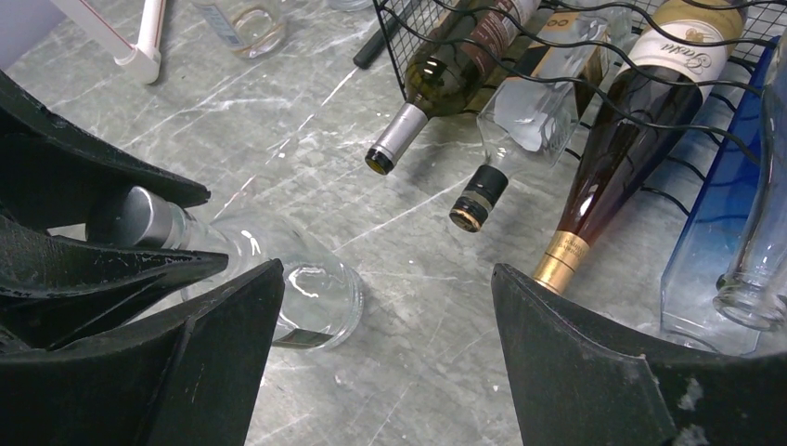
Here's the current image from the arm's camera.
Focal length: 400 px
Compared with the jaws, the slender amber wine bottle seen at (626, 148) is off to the right.
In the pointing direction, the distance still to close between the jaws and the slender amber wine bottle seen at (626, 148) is 18 centimetres.
